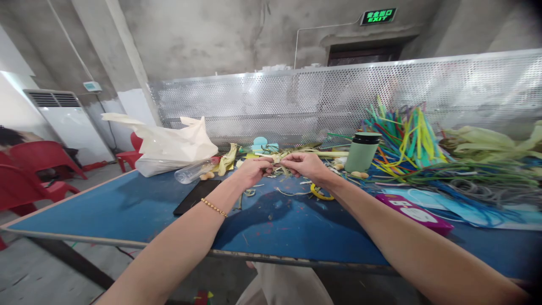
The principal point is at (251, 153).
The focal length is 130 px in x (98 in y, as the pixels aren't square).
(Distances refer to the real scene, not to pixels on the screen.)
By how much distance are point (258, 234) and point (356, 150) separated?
0.451m

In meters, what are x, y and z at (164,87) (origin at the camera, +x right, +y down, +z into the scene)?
(-0.430, -0.434, 0.655)

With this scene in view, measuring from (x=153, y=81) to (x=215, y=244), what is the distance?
2.976 ft

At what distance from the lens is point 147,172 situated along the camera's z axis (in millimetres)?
512

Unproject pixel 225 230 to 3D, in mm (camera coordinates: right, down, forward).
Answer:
(-48, 200, 260)

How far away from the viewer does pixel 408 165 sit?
49.2cm

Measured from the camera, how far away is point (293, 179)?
0.460m

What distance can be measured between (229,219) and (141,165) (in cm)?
45.6

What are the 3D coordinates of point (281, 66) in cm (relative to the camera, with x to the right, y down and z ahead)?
(44.3, -165.1, 189.2)

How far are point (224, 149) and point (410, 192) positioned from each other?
0.752 meters

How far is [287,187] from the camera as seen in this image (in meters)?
0.403

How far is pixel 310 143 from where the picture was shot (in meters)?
0.702

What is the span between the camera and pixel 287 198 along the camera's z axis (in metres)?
0.352

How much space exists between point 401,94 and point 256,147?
2.356ft

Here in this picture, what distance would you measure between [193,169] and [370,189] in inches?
21.66

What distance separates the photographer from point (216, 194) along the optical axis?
0.861 feet

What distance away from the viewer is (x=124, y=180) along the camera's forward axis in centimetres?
50.4

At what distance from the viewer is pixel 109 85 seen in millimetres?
2138
